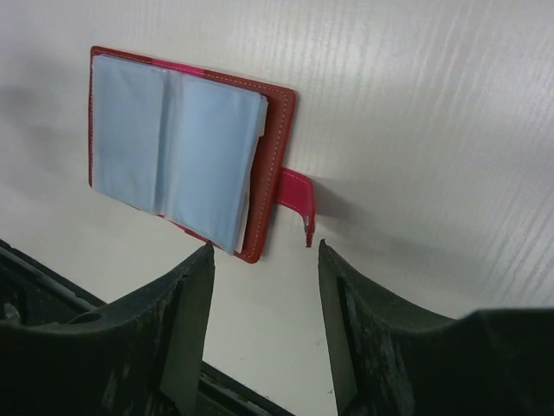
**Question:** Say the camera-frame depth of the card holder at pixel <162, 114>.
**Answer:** The card holder at pixel <162, 114> appears at a camera distance of 20.9cm.

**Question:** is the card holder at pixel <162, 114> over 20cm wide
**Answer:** nope

